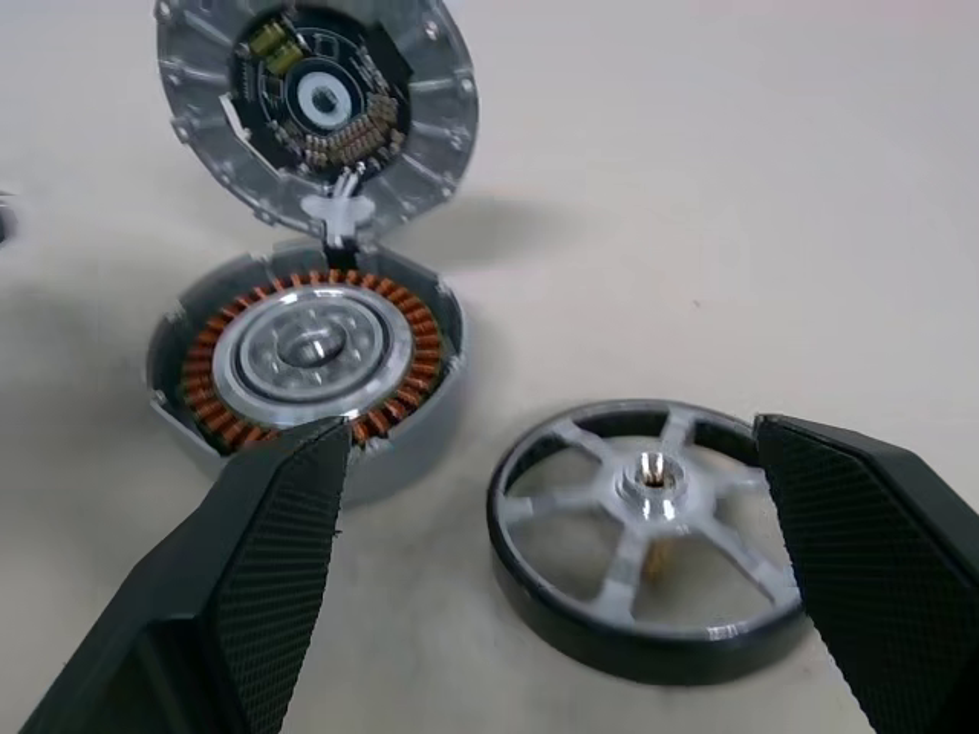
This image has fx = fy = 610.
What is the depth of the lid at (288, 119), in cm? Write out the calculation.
True span ≈ 9.1 cm
Edges: (173, 119), (476, 119)
Span in the image = 476 - 173 = 303 px
Depth = focal length * true span / span in the image = 610 * 9.1 / 303 = 18.3 cm
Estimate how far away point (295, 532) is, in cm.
7.8
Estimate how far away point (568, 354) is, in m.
0.213
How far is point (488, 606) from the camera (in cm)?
15.3
